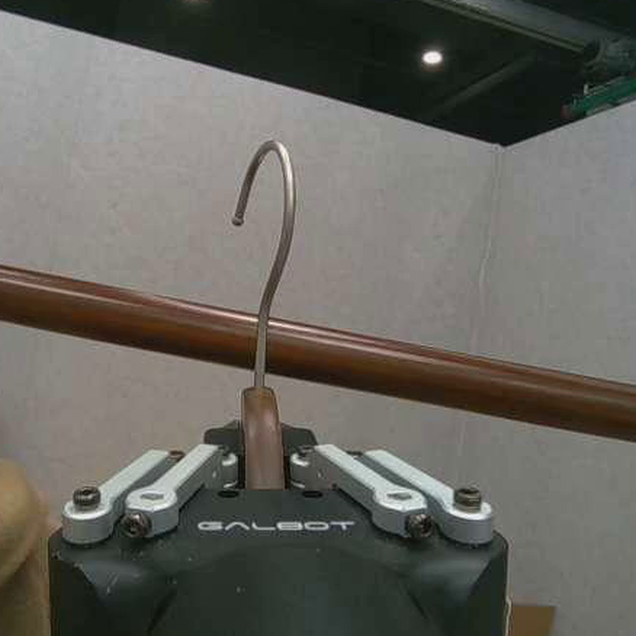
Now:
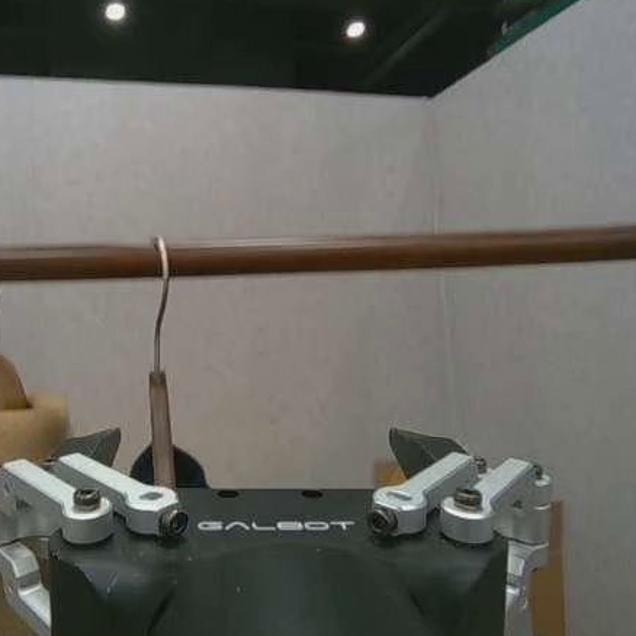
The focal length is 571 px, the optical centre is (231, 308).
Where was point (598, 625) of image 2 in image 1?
out of view
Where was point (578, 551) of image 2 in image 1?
out of view
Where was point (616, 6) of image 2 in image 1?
out of view
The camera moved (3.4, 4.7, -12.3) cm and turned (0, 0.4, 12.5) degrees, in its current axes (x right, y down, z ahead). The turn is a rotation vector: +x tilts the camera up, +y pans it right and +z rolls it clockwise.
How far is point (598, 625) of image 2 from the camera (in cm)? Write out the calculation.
Same point in image 1: out of view, so can't triangulate
Estimated depth ≈ 113.4 cm
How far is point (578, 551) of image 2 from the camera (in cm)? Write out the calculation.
Same point in image 1: out of view, so can't triangulate
Estimated depth ≈ 116.6 cm
